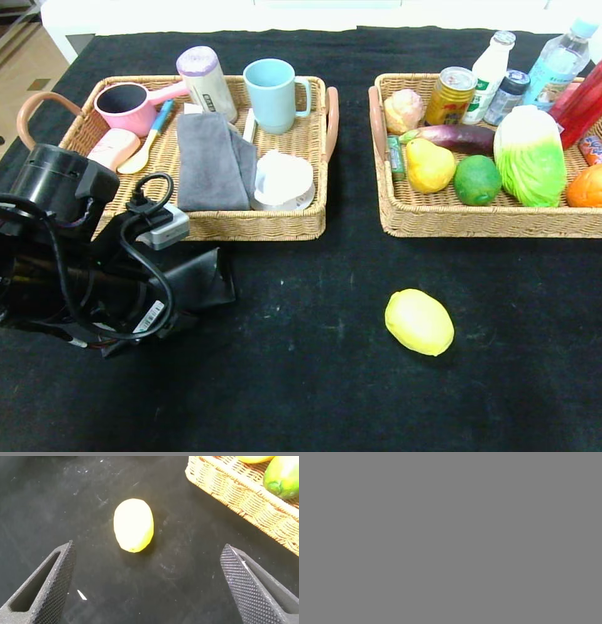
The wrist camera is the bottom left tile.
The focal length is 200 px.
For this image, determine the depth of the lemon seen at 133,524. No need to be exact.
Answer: Around 29 centimetres.
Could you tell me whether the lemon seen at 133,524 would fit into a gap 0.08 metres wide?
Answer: Yes
